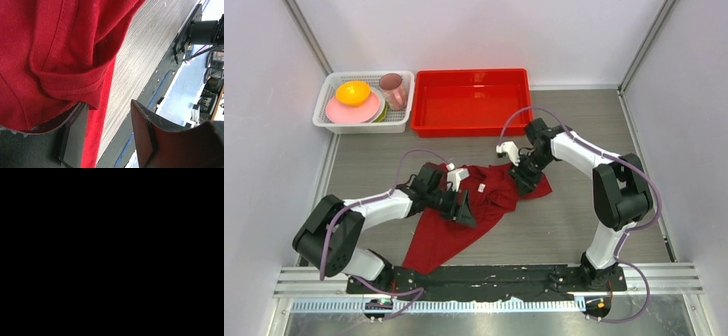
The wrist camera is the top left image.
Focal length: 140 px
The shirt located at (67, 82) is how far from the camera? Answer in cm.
10.3
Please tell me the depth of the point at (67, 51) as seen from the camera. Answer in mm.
106
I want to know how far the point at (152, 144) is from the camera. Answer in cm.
7.2
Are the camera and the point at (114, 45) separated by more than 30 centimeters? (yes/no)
No
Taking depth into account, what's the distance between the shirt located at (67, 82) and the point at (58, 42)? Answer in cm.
3.0
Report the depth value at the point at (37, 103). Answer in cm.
10.8
